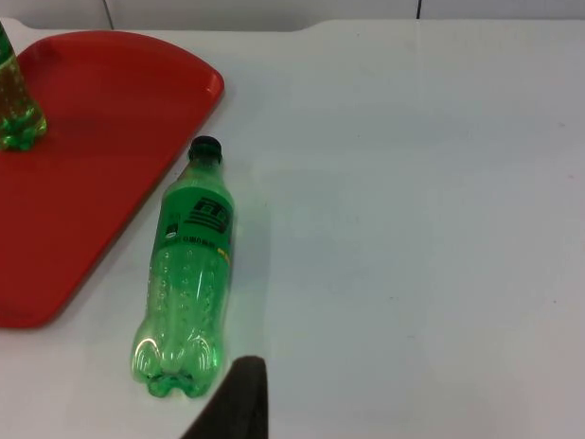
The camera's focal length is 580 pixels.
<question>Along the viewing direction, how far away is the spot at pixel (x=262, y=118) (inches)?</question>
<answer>The distance from the camera to the spot at pixel (x=262, y=118) is 24.3 inches.</answer>
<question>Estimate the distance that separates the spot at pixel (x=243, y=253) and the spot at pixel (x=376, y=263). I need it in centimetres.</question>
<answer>The estimated distance from the spot at pixel (x=376, y=263) to the spot at pixel (x=243, y=253) is 11.4 centimetres.</answer>
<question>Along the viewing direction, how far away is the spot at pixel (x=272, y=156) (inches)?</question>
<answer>Looking through the camera, the spot at pixel (x=272, y=156) is about 22.8 inches away.</answer>
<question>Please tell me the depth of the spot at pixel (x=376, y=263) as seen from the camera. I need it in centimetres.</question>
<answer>From the lens, the spot at pixel (x=376, y=263) is about 48.5 centimetres away.</answer>
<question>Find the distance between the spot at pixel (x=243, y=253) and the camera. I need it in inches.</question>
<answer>Along the camera's viewing axis, the spot at pixel (x=243, y=253) is 19.6 inches out.</answer>
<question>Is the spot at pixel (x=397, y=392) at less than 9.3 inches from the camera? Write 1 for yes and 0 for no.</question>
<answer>0</answer>
